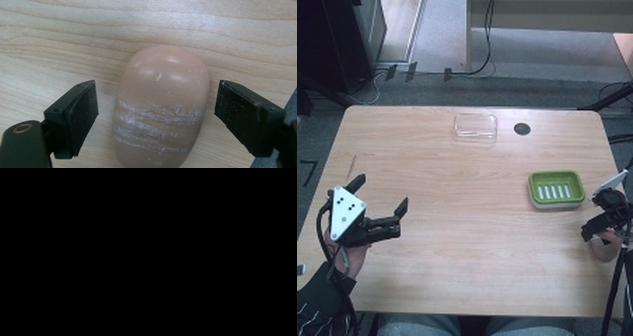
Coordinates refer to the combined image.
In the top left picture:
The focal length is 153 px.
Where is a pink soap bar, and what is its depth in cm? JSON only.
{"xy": [162, 105], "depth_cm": 7.5}
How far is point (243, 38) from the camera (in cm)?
10.3
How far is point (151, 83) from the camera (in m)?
0.075
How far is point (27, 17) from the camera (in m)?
0.098
